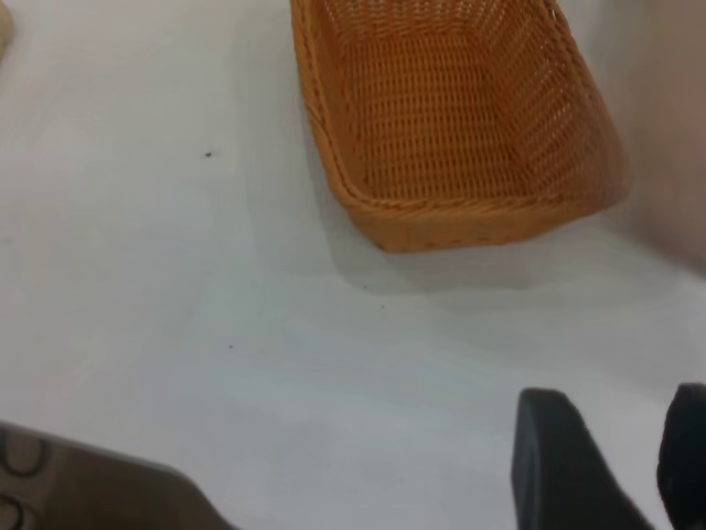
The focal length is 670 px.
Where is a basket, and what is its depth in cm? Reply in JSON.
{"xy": [464, 131], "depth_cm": 54.8}
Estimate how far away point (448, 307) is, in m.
0.472
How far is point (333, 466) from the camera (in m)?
0.411
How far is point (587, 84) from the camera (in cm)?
46.4
